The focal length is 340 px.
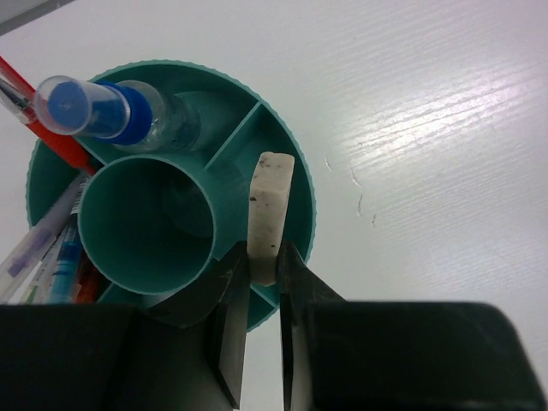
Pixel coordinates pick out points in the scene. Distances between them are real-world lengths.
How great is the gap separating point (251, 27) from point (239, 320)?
8.48 inches

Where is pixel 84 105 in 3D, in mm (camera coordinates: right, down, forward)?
(-56, -30, 96)

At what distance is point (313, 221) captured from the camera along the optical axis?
0.164 meters

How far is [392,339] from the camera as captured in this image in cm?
3.2

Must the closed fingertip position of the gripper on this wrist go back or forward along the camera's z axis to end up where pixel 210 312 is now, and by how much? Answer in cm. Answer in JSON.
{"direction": "back", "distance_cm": 8.1}

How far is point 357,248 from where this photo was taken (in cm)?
26.5

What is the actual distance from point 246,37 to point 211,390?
0.777ft

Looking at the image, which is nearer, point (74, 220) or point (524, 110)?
point (74, 220)

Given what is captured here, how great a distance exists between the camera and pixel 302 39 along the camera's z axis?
0.240m

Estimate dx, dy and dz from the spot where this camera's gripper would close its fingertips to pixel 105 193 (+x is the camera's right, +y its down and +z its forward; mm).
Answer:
(-74, -24, 7)

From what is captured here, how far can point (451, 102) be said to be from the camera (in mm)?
242

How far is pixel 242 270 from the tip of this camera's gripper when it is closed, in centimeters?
3.6

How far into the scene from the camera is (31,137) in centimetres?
26.4

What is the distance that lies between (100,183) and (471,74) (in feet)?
0.824

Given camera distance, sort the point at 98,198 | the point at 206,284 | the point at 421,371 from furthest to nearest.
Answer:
the point at 98,198
the point at 206,284
the point at 421,371

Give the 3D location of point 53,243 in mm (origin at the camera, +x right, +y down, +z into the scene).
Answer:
(-109, 16, 161)

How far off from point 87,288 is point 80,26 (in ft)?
0.658

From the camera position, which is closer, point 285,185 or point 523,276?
point 285,185

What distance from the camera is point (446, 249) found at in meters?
0.262

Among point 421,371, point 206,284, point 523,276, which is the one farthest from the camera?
point 523,276

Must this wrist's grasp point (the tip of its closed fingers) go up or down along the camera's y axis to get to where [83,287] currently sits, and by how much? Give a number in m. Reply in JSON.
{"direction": "down", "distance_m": 0.022}

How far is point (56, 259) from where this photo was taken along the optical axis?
15.6cm

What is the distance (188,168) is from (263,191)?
0.050 meters

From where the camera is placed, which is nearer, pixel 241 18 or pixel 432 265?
pixel 241 18

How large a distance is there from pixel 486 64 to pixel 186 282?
0.249 meters

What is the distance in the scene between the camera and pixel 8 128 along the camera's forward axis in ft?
0.863

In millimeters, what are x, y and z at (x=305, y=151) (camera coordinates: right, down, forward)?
(22, -44, 254)
